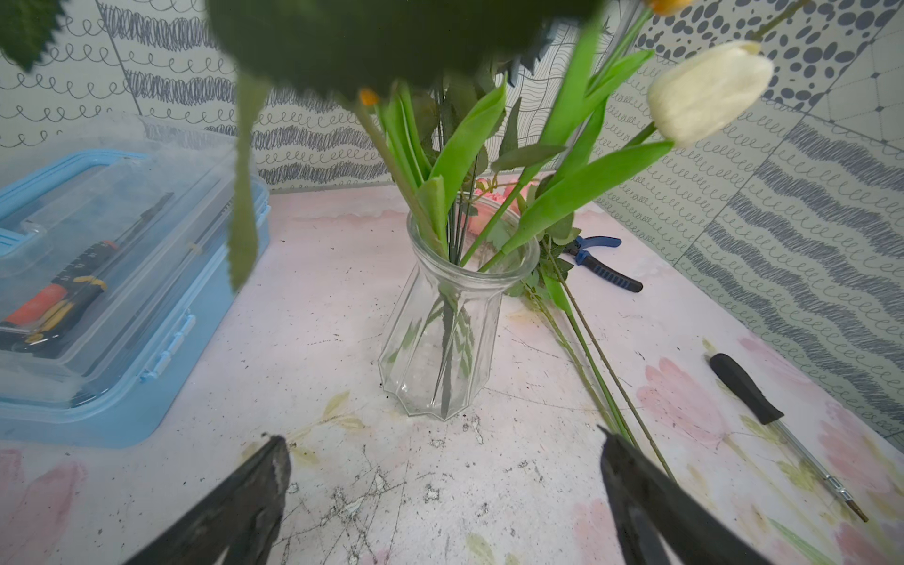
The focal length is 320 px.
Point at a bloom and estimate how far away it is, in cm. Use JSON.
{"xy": [701, 92], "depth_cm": 14.0}
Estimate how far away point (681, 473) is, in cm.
32.4
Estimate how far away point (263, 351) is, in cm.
31.7
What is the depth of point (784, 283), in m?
0.52
